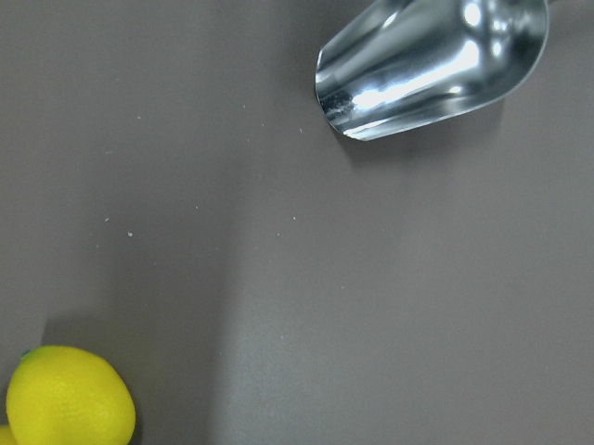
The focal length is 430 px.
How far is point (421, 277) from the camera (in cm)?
32.1
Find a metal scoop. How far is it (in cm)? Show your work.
Location: (413, 64)
Endpoints: (316, 69), (532, 69)
Apparent size = 532 - 316 = 216 px
Real size ~ 13.9 cm
Distance from the camera = focal length * real size / apparent size = 430 * 13.9 / 216 = 27.7 cm
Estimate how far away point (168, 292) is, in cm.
31.6
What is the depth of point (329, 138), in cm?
31.4
